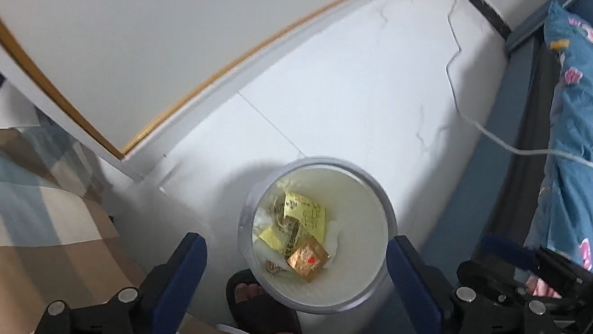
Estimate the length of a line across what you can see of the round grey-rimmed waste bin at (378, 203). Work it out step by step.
Real span ≈ 20.0 cm
Edge pixels: (298, 311), (333, 157)
Apparent span = sqrt((333 - 298)^2 + (311 - 157)^2) = 158 px
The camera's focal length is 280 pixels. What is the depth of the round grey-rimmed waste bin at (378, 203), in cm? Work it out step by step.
Depth = focal length * real span / apparent span = 280 * 20.0 / 158 = 35.4 cm
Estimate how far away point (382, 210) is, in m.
0.359
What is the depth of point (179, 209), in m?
0.519
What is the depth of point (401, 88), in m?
0.706
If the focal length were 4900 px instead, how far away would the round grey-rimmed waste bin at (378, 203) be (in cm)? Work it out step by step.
Depth = focal length * real span / apparent span = 4900 * 20.0 / 158 = 620.3 cm
